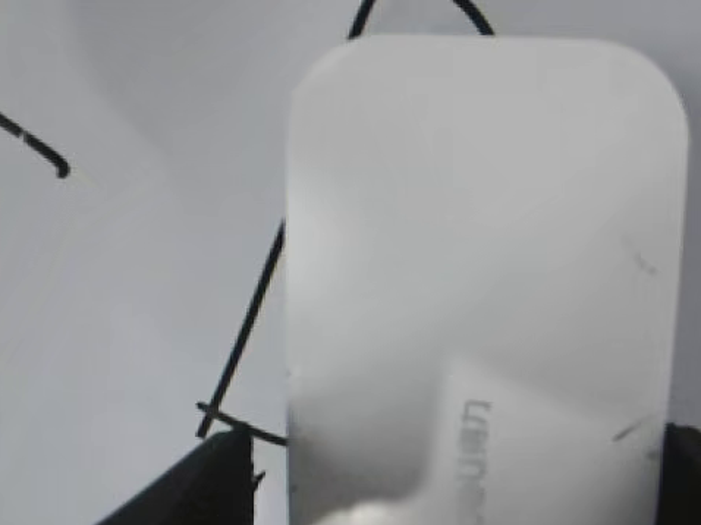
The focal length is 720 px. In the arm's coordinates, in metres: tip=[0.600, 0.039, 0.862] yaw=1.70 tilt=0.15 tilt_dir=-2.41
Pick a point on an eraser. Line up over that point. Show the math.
Eraser: pixel (483, 294)
Where the gripper would land: (449, 476)
Offset right in the image ≈ 0.005 m
Offset up in the image ≈ 0.032 m
Image right, in the arm's axes = (cos(yaw), sin(yaw)) = (cos(1.70), sin(1.70)) = (-0.129, 0.992)
Image up, in the arm's axes = (-sin(yaw), cos(yaw)) = (-0.992, -0.129)
Move = offset right · image right + offset up · image up = 0.005 · (-0.129, 0.992) + 0.032 · (-0.992, -0.129) = (-0.032, 0.001) m
New position = tip + move = (0.600, 0.039) + (-0.032, 0.001) = (0.568, 0.040) m
Distance to move = √((-0.032)² + 0.001²) = 0.032 m
Lined up already (within 0.02 m)? 0.032 ≥ 0.02, so no
